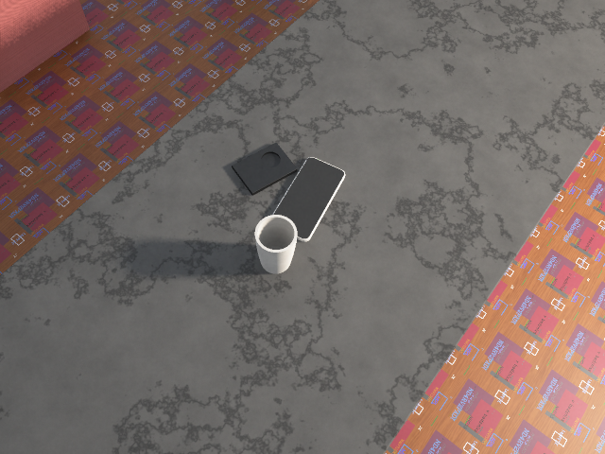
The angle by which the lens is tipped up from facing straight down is 28°.
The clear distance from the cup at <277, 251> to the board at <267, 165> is 96 millimeters.
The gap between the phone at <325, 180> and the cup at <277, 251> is 23 millimeters.
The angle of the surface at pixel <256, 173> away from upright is 90°.
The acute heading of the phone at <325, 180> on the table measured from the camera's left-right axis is 63°.
